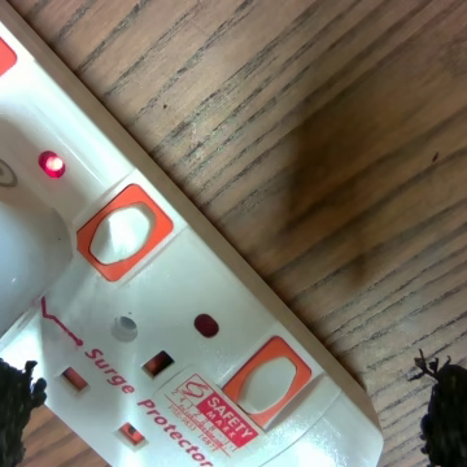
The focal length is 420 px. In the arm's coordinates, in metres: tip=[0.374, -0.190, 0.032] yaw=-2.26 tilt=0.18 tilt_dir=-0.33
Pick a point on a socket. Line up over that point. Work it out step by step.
Socket: at (145, 350)
Where the gripper would land: (235, 350)
Gap right in the image ≈ -0.024 m
Gap up in the image ≈ -0.001 m
Image right, in the arm's axes = (cos(yaw), sin(yaw)) = (cos(-2.26), sin(-2.26)) = (-0.636, -0.772)
Image up, in the arm's axes = (-sin(yaw), cos(yaw)) = (0.772, -0.636)
Move = gap right * image right + gap up * image up = -0.024 * (-0.636, -0.772) + (-0.001) * (0.772, -0.636) = (0.014, 0.019) m
Goal = tip + move = (0.374, -0.190) + (0.014, 0.019) = (0.388, -0.171) m
Distance to move = sqrt(0.014^2 + 0.019^2) = 0.024 m
Already lined up (within 0.02 m)? 0.024 >= 0.02, so no
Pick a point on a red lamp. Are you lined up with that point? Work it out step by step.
Red lamp: at (53, 165)
Where the gripper would land: (235, 350)
Gap right in the image ≈ -0.044 m
Gap up in the image ≈ 0.048 m
Image right, in the arm's axes = (cos(yaw), sin(yaw)) = (cos(-2.26), sin(-2.26)) = (-0.636, -0.772)
Image up, in the arm's axes = (-sin(yaw), cos(yaw)) = (0.772, -0.636)
Move = gap right * image right + gap up * image up = -0.044 * (-0.636, -0.772) + 0.048 * (0.772, -0.636) = (0.065, 0.003) m
Goal = tip + move = (0.374, -0.190) + (0.065, 0.003) = (0.439, -0.187) m
Distance to move = sqrt(0.065^2 + 0.003^2) = 0.065 m
Lined up (within 0.02 m)? 0.065 >= 0.02, so no
